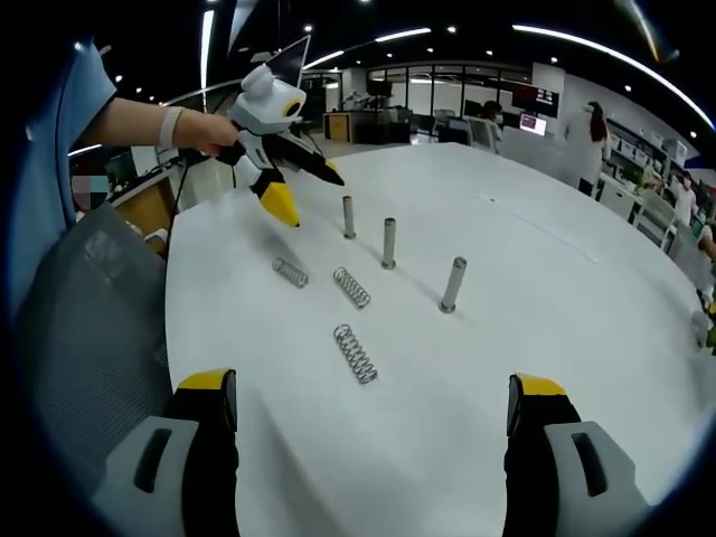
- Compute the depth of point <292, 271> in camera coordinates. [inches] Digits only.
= 10.2
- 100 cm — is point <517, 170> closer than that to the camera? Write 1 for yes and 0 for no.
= 1
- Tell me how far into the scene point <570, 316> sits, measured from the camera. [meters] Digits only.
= 0.200
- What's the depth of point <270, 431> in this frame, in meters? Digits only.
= 0.134
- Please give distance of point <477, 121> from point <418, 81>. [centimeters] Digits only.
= 402.1
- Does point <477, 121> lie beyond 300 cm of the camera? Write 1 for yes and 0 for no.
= 0
